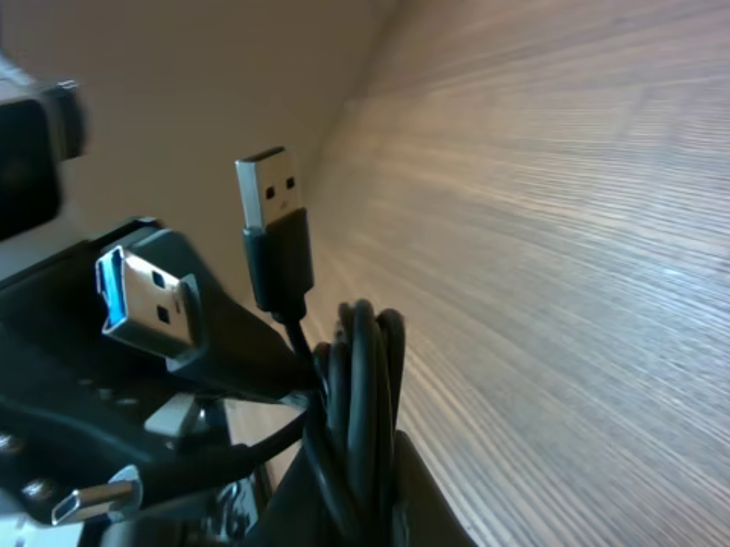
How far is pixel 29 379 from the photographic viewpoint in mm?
126

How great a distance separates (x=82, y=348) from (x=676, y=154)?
0.983ft

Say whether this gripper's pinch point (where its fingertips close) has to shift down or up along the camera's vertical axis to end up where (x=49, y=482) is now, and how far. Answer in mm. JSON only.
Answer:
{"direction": "down", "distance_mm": 25}

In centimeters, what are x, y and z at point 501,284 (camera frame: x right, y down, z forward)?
(9.6, 0.8, 34.7)

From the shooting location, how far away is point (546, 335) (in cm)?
29.7

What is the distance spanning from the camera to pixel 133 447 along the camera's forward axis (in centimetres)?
12.0

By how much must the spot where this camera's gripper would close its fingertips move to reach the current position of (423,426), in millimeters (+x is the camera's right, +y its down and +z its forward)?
(43, 76, 263)

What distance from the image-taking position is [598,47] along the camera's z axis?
36.0 centimetres

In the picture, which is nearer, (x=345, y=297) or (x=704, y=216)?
(x=704, y=216)

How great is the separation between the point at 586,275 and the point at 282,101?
0.664 metres

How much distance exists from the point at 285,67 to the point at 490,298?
0.623m

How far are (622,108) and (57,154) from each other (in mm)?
318

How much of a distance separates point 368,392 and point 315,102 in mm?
820

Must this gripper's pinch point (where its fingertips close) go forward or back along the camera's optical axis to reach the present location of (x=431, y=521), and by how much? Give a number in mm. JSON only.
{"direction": "back", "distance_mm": 35}

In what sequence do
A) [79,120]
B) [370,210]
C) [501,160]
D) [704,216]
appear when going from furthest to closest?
1. [370,210]
2. [501,160]
3. [704,216]
4. [79,120]

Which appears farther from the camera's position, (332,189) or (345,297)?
(332,189)

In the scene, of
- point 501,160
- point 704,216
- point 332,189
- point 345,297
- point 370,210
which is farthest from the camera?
point 332,189

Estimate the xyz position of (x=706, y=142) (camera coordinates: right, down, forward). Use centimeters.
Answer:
(18.1, -7.0, 25.9)

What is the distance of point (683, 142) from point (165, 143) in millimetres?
744

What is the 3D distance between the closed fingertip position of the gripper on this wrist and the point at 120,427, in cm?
6.7

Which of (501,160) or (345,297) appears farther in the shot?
(345,297)

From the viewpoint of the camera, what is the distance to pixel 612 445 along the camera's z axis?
0.238 meters

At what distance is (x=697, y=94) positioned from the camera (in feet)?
0.901

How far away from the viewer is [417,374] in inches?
15.29

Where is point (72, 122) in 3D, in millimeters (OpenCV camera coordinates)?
(-86, -44, 143)

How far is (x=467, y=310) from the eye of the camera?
367 mm

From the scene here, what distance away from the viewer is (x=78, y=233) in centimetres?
16.5
